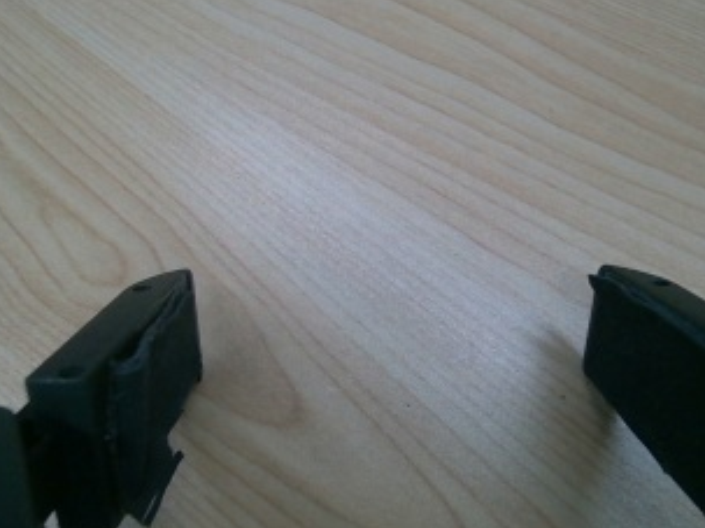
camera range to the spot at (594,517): 9.0 cm
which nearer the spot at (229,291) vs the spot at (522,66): the spot at (229,291)
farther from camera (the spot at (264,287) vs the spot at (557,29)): the spot at (557,29)
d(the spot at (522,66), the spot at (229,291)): 10.4 cm
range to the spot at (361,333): 10.6 cm
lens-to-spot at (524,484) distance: 9.3 cm
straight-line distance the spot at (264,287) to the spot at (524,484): 6.5 cm
